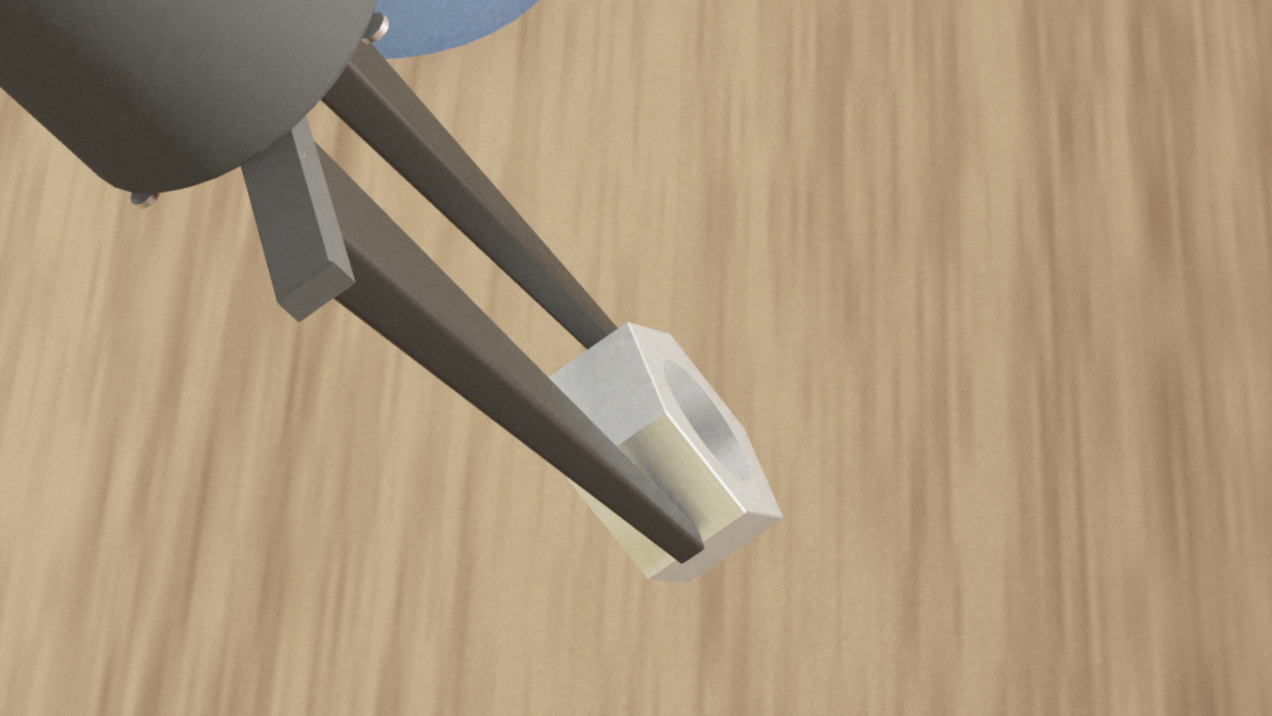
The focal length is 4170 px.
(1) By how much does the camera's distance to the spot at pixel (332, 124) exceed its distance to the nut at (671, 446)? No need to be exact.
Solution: around 15 inches
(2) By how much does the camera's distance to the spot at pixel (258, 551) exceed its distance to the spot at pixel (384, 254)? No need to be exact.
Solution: around 14 inches
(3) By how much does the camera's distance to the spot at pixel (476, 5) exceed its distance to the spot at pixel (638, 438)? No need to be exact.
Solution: around 16 inches
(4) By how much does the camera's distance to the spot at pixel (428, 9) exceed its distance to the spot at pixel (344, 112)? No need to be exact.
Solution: around 16 inches
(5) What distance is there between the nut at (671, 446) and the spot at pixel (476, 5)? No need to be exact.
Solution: around 16 inches
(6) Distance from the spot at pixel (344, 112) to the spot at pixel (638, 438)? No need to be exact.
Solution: around 3 inches
